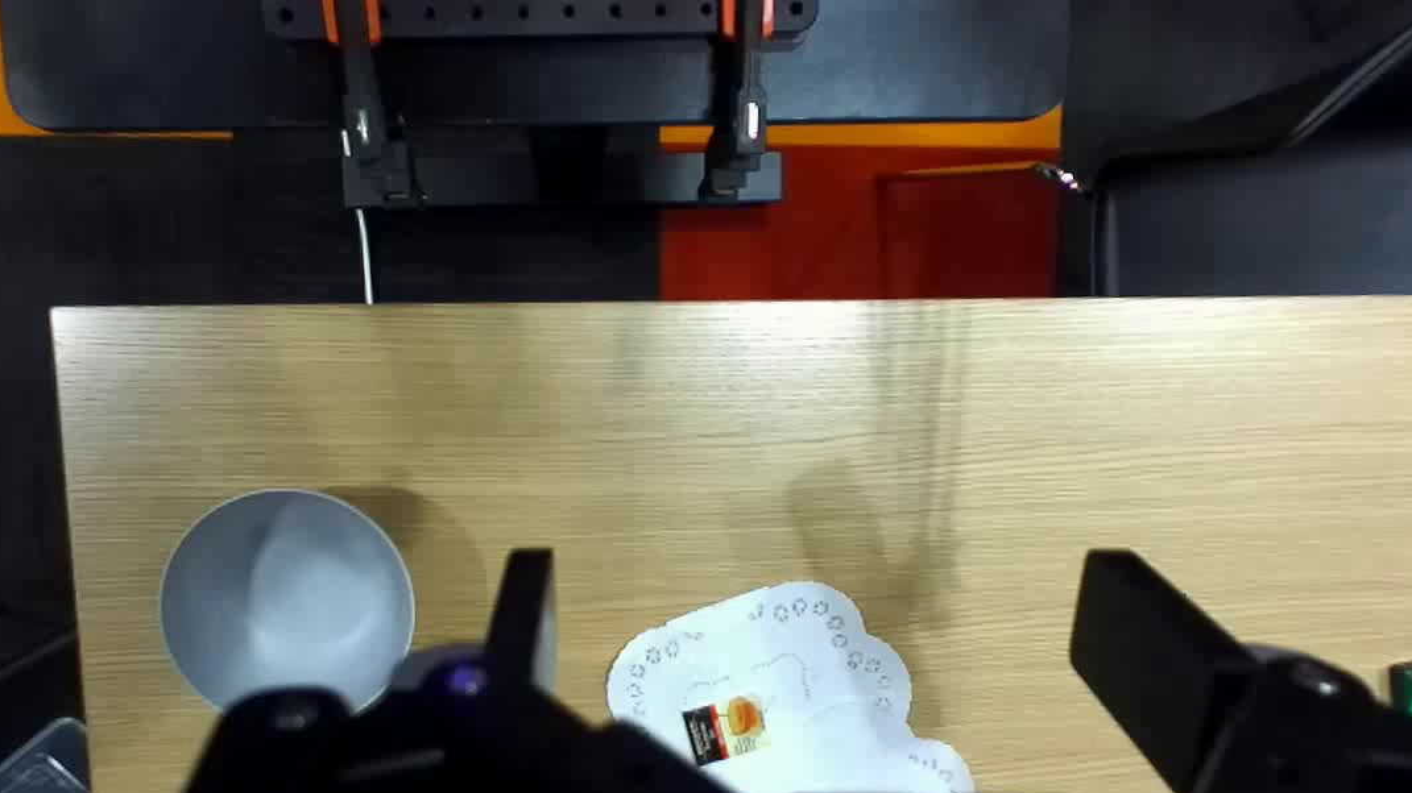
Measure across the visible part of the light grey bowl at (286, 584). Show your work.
Real span ≈ 16.3 cm
Opposite edges: (160, 596), (413, 601)
Apparent span = √((413 - 160)² + (601 - 596)²) = 253 px
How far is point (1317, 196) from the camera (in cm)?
118.3
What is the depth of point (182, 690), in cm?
72.1
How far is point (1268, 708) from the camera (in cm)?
10.9
